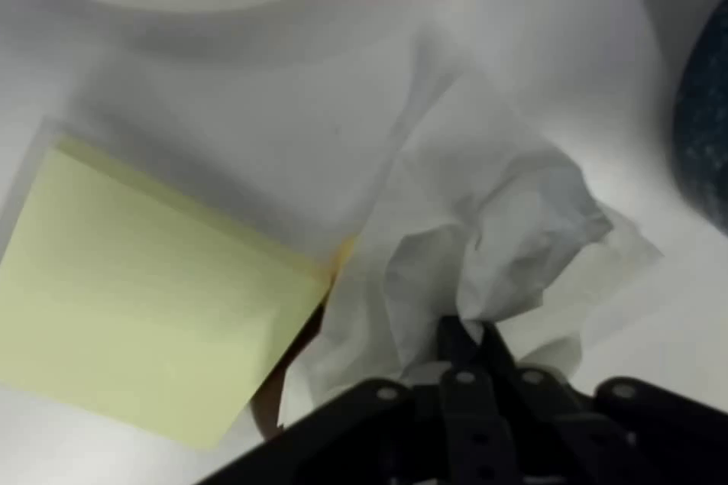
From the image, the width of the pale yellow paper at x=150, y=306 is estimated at 7.8 centimetres.
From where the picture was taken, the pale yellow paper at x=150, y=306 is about 15.8 centimetres away.
